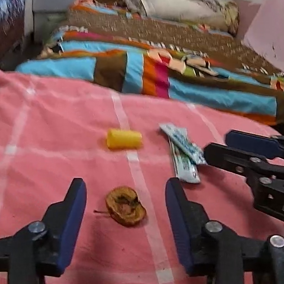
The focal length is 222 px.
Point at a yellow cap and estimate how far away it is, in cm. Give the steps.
Position in the image: (124, 139)
Endpoints: (105, 139), (142, 139)
Span in pixels = 142 − 105 = 37 px
Actual span ≈ 3.2 cm
Distance = focal length × actual span / span in pixels = 222 × 3.2 / 37 = 19.2 cm
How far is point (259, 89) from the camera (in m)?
0.61
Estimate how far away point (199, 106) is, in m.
0.29
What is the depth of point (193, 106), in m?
0.29
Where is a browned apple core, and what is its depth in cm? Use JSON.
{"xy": [125, 206], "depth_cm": 14.0}
